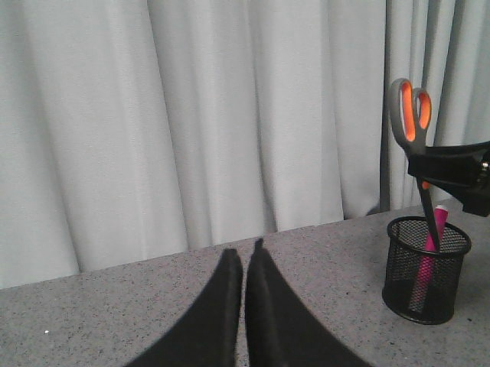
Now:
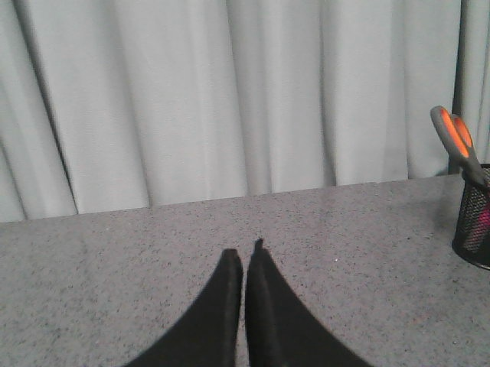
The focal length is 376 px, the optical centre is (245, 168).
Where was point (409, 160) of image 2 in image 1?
[343, 200]
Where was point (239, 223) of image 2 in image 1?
[178, 288]
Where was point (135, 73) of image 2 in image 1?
[56, 132]
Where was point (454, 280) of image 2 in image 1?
[391, 342]
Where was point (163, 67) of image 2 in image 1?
[88, 125]
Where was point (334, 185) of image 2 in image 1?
[274, 232]
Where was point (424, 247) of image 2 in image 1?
[362, 303]
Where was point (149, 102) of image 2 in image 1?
[74, 161]
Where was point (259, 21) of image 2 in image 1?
[190, 76]
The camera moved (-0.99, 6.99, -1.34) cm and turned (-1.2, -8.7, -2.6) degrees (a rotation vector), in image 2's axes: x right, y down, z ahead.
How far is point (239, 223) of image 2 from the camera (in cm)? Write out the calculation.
Same point in image 1: (178, 288)
Lens distortion: small
Corrected for the turn = (178, 288) rotated by (1.2, 8.7, 2.6) degrees = (231, 276)
Disparity in y = 276 − 223 = 53 px
Pixels from centre = 276 − 168 = 108 px
Depth = (focal length × move down − pixels from centre × move ahead) ÷ disparity = (376 × 6.99 − 108 × (-1.34)) ÷ 53 = (2628.24 − (-144.72)) ÷ 53 = 2772.96 ÷ 53 = 52.3 cm
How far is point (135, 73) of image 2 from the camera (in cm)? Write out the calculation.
Same point in image 1: (56, 132)
Lens distortion: small
Corrected for the turn = (56, 132) rotated by (1.2, 8.7, 2.6) degrees = (124, 120)
Disparity in y = 120 − 73 = 47 px
Pixels from centre = 120 − 168 = -48 px
Depth = (focal length × move down − pixels from centre × move ahead) ÷ disparity = (376 × 6.99 − (-48) × (-1.34)) ÷ 47 = (2628.24 − 64.32) ÷ 47 = 2563.92 ÷ 47 = 54.6 cm
